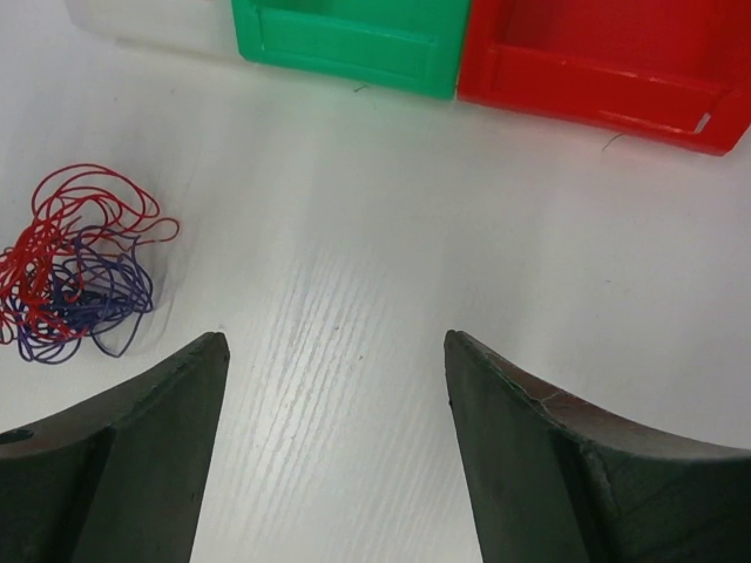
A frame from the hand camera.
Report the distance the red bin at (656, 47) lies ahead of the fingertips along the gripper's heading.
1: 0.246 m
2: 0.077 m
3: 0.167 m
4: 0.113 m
3
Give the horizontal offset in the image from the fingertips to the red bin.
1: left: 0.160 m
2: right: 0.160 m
2
